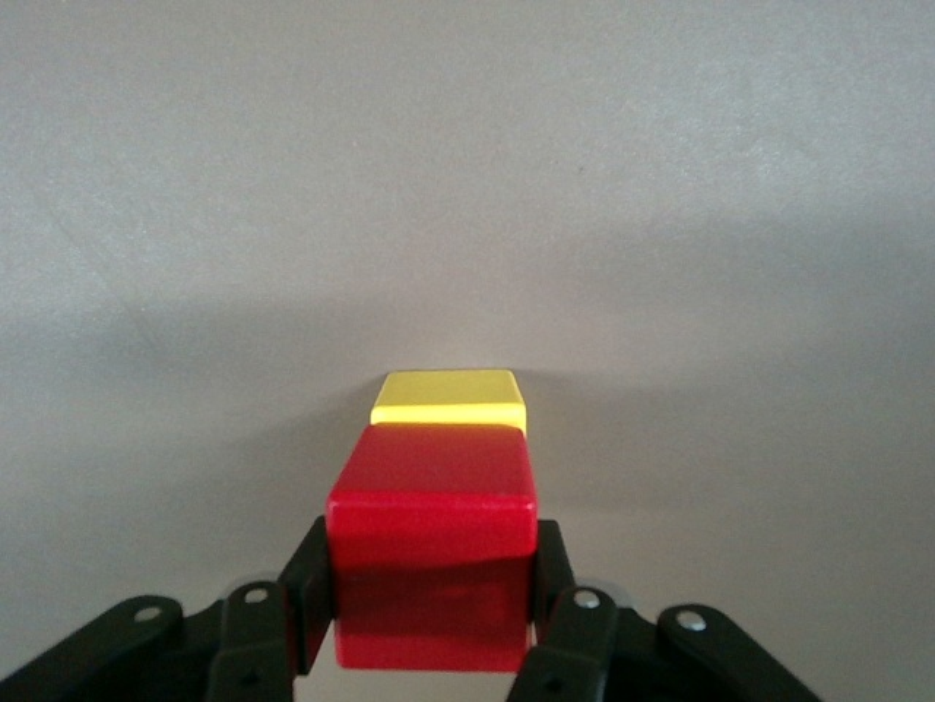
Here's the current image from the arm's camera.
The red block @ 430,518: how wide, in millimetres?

49 millimetres

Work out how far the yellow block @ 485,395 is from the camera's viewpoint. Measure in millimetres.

193 millimetres

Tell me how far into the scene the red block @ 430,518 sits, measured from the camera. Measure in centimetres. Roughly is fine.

13 centimetres

